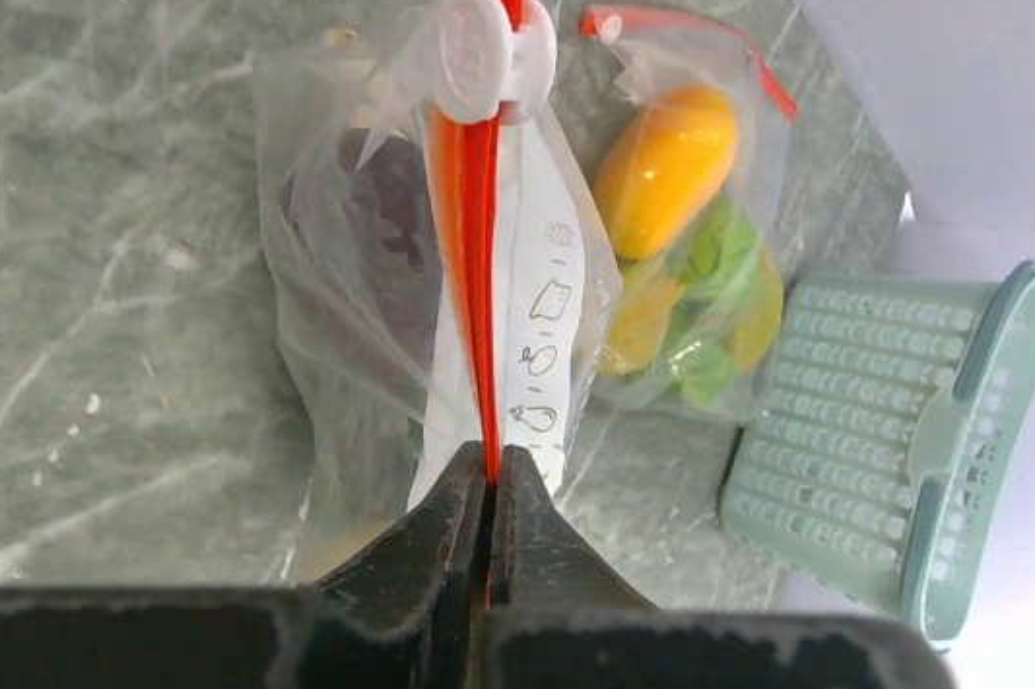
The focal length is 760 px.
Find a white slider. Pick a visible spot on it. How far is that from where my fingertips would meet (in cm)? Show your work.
Where the fingertips would meet: at (536, 462), depth: about 14.9 cm
White slider: at (490, 68), depth: about 11.6 cm
Ahead = object depth - fingertip depth = 11.6 - 14.9 = -3.3 cm
Right of the fingertips: about -0.7 cm
Down from the fingertips: about -6.4 cm
Straight-line distance = sqrt(ahead^2 + right^2 + down^2) = sqrt((-3.3)^2 + (-0.7)^2 + (-6.4)^2) = 7.2 cm
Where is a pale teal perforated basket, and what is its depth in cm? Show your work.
Location: (870, 466)
Edges: (835, 584), (930, 282)
Size in the image = sqrt((930 - 835)^2 + (584 - 282)^2) = 317 px
Actual size: about 23.1 cm
Depth = focal length * actual size / size in the image = 760 * 23.1 / 317 = 55.4 cm
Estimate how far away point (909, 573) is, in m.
0.499
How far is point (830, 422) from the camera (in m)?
0.573
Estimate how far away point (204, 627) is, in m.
0.034
